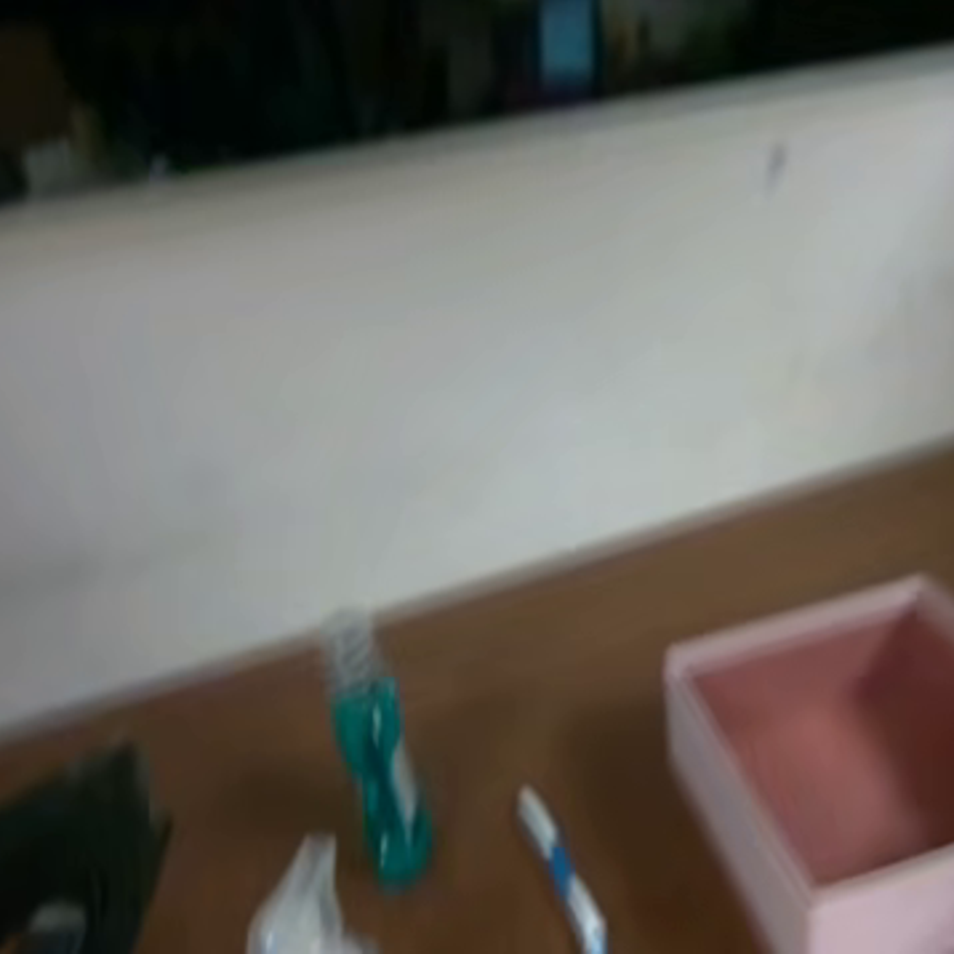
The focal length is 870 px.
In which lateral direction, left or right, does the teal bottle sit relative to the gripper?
left
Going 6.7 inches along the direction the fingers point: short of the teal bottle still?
yes
